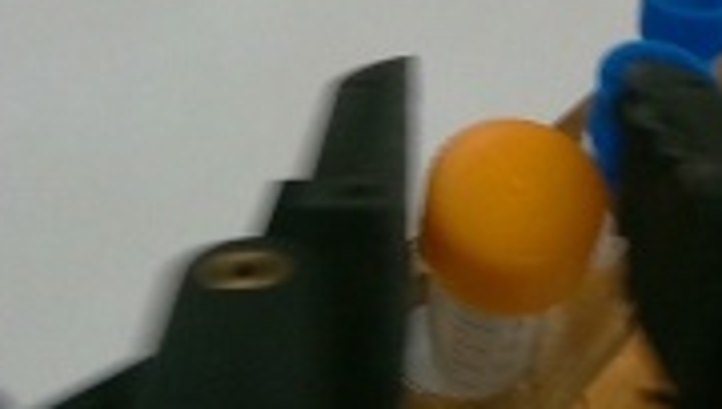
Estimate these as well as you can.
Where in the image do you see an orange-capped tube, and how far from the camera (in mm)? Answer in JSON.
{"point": [511, 250], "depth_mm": 86}
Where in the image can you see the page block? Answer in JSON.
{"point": null}
